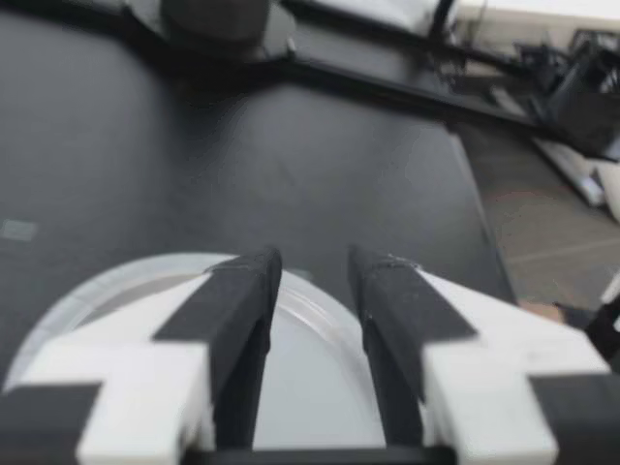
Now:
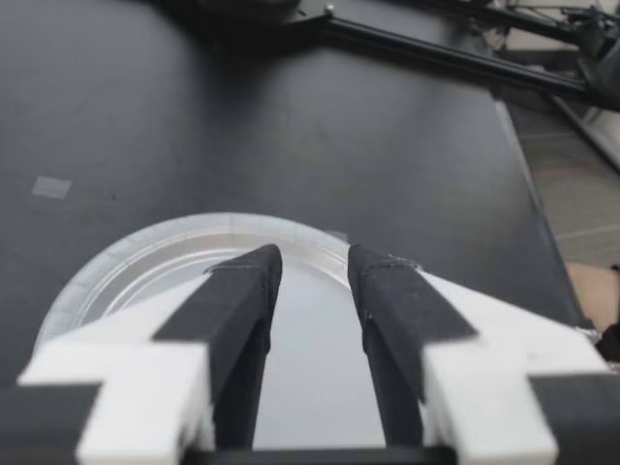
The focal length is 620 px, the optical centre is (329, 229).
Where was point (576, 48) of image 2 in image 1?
[529, 84]
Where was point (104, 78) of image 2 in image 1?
[70, 119]
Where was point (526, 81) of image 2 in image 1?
[481, 117]
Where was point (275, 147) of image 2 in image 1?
[239, 186]
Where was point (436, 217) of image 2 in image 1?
[394, 252]
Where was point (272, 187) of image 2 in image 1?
[236, 226]
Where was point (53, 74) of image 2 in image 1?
[19, 115]
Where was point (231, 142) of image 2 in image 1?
[195, 182]
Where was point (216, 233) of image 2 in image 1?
[181, 274]
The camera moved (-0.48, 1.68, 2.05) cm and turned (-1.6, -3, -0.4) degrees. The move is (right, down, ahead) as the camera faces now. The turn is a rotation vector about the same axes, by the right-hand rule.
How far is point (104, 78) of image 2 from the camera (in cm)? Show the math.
Match in image 1: (70, 119)
Lens distortion: small
With the camera's turn undone = (70, 119) rotated by (1.6, 3, 0.4) degrees = (107, 102)
Parallax in y = 102 - 78 = 24 px
Pixels from centre = 102 - 229 = -127 px
Depth = (focal length · move down - pixels from centre · move ahead) / parallax = (620 · 1.68 - (-127) · 2.05) / 24 = (1041.6 - (-260.35)) / 24 = 1301.95 / 24 = 54.2 cm
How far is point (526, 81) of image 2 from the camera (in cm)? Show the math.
Match in image 1: (481, 117)
Lens distortion: small
With the camera's turn undone = (481, 117) rotated by (1.6, 3, 0.4) degrees = (518, 98)
Parallax in y = 98 - 81 = 17 px
Pixels from centre = 98 - 229 = -131 px
Depth = (focal length · move down - pixels from centre · move ahead) / parallax = (620 · 1.68 - (-131) · 2.05) / 17 = (1041.6 - (-268.55)) / 17 = 1310.15 / 17 = 77.1 cm
